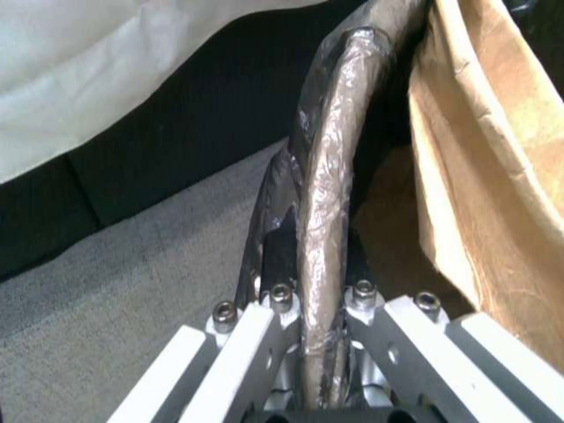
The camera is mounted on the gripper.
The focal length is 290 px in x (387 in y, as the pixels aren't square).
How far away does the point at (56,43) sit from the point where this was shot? I'd say 4.6 inches.
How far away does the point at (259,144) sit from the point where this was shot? I'd say 11.0 inches.
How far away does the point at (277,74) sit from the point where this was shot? I'd say 9.7 inches.
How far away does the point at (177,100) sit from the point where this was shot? I'd say 7.9 inches.
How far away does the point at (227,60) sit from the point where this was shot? I'd say 8.2 inches.
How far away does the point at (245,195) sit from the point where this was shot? I'd say 10.8 inches.
